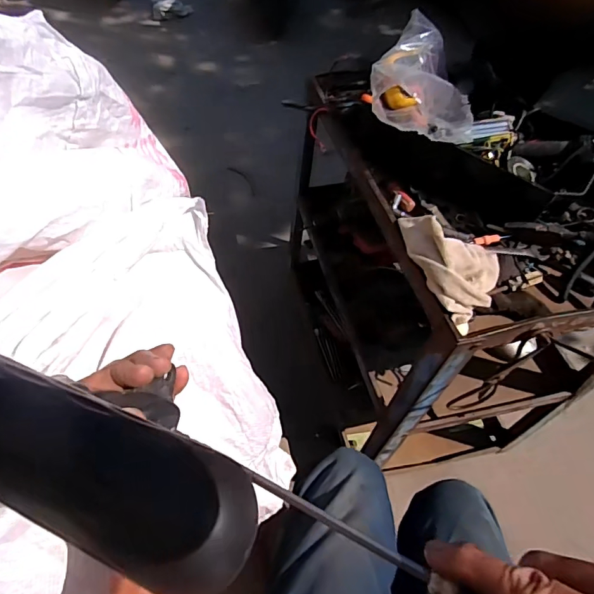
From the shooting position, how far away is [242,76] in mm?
2064

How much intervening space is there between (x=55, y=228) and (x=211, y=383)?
211 mm

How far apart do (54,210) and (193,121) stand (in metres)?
1.752

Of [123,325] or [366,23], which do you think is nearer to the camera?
[123,325]

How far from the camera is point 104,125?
18.82 inches

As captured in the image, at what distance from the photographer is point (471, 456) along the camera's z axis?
1.091 meters

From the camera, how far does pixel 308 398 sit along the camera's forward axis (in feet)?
3.781

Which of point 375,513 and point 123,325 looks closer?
point 123,325

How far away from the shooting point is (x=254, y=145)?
5.704 feet

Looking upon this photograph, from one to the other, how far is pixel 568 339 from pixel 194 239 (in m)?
1.281

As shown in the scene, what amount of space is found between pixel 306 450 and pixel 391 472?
218mm

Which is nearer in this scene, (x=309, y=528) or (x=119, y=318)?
(x=119, y=318)

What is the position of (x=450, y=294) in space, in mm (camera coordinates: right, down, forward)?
(184, -4, 551)

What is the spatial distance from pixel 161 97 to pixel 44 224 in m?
1.774

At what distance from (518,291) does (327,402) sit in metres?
0.616

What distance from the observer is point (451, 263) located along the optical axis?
0.550 meters

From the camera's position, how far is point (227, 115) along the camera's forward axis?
6.417ft

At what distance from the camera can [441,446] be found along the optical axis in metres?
1.093

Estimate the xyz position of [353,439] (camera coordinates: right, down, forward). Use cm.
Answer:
(12.5, 32.2, 104.2)

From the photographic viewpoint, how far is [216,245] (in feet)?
4.856

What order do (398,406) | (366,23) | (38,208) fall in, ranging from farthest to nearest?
1. (366,23)
2. (398,406)
3. (38,208)

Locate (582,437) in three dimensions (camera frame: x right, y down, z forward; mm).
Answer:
(771, 377, 1281)

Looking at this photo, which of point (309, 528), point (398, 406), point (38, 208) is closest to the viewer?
point (38, 208)
